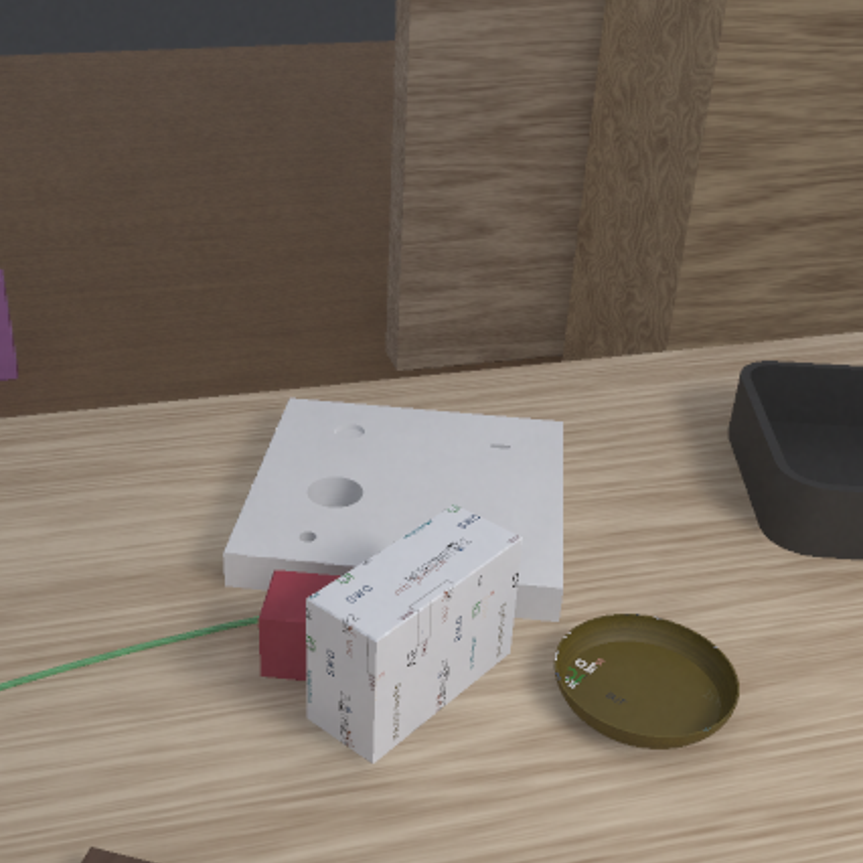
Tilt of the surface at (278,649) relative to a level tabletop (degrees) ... 90
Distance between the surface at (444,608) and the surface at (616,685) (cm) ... 11.5
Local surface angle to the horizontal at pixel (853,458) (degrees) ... 0
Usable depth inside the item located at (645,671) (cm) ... 1.3
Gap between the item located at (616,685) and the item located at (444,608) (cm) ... 2.5
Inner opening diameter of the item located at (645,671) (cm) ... 8.9
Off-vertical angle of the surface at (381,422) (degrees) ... 90
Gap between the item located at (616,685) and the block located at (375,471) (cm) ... 2.1
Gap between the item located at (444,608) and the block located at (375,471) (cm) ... 0.7
